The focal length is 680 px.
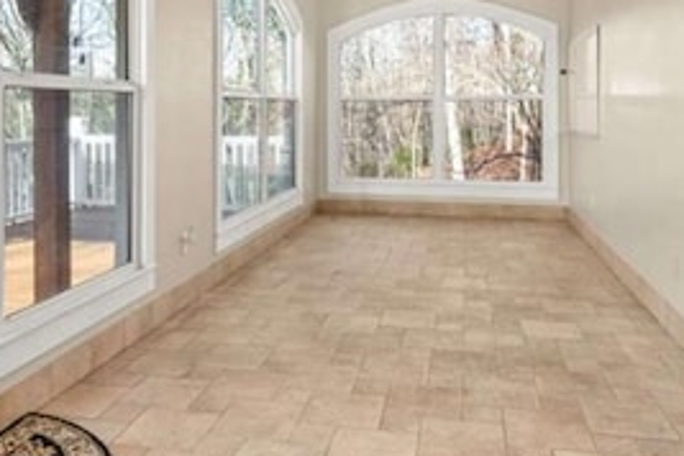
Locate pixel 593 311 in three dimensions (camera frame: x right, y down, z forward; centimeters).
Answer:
(148, 45, 425)

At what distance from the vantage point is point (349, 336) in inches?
149

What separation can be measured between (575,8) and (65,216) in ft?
18.4

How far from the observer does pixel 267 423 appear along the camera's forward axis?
2774 millimetres

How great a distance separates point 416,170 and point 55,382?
5413 millimetres

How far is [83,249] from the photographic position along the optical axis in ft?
10.7

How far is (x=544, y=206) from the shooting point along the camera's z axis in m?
7.45

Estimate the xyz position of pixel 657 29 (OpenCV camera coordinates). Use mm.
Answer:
(1770, -1140, 3766)

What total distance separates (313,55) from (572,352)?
4.82m

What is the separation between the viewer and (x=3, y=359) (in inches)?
103

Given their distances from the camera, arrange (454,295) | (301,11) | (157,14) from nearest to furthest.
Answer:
(157,14), (454,295), (301,11)

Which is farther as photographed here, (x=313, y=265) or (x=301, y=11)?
(x=301, y=11)

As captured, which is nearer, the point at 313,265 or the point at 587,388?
the point at 587,388

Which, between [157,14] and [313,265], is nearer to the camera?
[157,14]

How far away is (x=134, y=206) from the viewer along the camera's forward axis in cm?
366

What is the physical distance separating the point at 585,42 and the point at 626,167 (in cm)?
184

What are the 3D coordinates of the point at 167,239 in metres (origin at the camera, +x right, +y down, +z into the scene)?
(-1.03, 0.04, 3.98)

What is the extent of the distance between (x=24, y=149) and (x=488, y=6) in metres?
5.74

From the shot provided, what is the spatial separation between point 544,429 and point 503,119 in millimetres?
5292

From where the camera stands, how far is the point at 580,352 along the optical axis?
357 centimetres

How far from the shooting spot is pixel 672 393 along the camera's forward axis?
3091 millimetres

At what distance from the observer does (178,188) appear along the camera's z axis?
4.09m

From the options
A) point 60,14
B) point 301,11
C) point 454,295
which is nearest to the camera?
point 60,14
